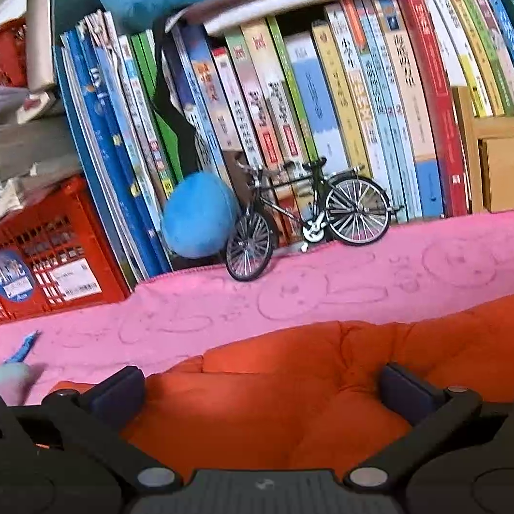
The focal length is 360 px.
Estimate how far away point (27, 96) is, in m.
0.289
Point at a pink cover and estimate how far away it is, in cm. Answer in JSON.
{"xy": [433, 269], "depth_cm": 25.2}
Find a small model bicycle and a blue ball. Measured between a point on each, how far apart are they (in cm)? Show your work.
Small model bicycle: at (350, 203), depth ≈ 32.1 cm
Blue ball: at (202, 210), depth ≈ 29.9 cm
Gap in the image plane ≈ 13.2 cm
Depth gap = 32.1 − 29.9 = 2.2 cm
Total distance = √(gap in the image plane² + depth gap²) = √(13.2² + 2.2²) = 13.4 cm
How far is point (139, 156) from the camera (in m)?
0.314
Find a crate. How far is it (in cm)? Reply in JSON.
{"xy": [46, 260], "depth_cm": 36.8}
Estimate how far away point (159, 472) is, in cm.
6.0
